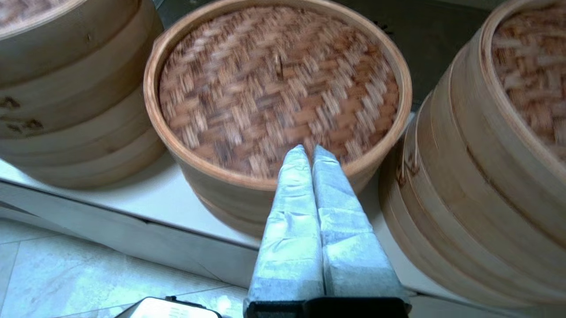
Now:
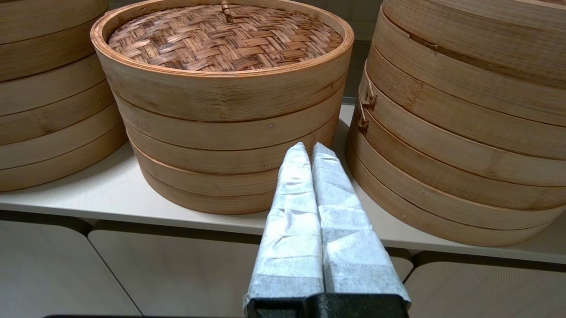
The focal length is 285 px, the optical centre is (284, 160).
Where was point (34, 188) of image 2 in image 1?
[103, 187]
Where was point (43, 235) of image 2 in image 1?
[114, 218]
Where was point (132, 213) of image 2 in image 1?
[184, 224]
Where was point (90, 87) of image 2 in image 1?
[142, 110]
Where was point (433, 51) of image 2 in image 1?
[484, 182]
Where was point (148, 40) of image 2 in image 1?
[197, 101]
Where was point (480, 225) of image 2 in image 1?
[484, 295]
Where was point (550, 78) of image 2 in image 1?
out of view
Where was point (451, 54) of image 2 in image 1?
[501, 196]
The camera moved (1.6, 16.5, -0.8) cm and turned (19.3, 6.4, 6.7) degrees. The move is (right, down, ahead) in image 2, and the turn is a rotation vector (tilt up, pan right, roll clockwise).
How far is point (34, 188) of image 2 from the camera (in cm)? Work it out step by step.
Same point in image 1: (103, 187)
Lens distortion: small
Without the rotation = (103, 187) rotated by (-19.3, -6.4, -6.7) degrees = (41, 327)
Shift in y = 327 - 188 = 139 px
Pixels from centre = 327 - 160 = 167 px
Depth = (focal length * move down - pixels from centre * move ahead) / shift = (285 * 16.5 - 167 * (-0.8)) / 139 = (4702.5 - (-133.6)) / 139 = 4836.1 / 139 = 34.8 cm
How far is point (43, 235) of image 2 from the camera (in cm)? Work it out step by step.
Same point in image 1: (114, 218)
Lens distortion: small
Without the rotation = (114, 218) rotated by (-19.3, -6.4, -6.7) degrees = (51, 369)
Shift in y = 369 - 235 = 134 px
Pixels from centre = 369 - 160 = 209 px
Depth = (focal length * move down - pixels from centre * move ahead) / shift = (285 * 16.5 - 209 * (-0.8)) / 134 = (4702.5 - (-167.2)) / 134 = 4869.7 / 134 = 36.3 cm
